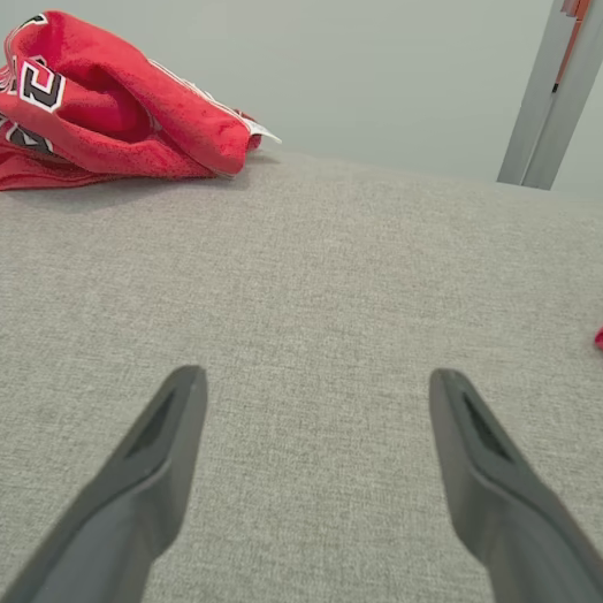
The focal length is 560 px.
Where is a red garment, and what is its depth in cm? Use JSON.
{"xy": [83, 116], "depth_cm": 31.8}
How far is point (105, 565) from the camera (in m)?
0.067
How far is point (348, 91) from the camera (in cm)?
70.9
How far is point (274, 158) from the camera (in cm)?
43.3
